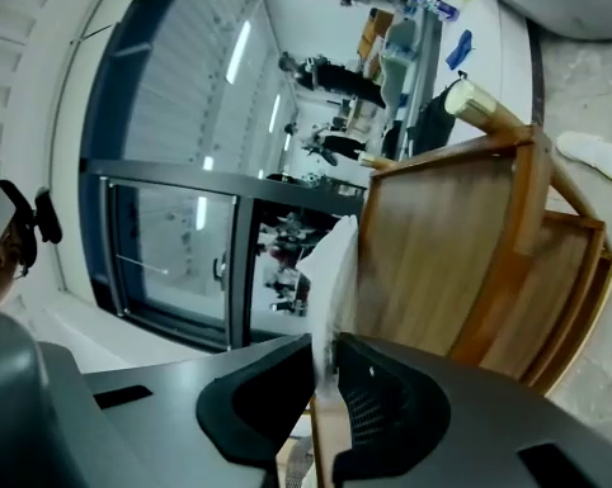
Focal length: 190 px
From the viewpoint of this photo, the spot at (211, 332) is 101 centimetres away.
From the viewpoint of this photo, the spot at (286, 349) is 9 centimetres away.
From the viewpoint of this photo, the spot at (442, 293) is 12 centimetres away.
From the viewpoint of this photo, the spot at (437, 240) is 14 centimetres away.
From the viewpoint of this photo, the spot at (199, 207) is 81 centimetres away.
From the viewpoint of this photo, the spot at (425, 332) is 13 centimetres away.
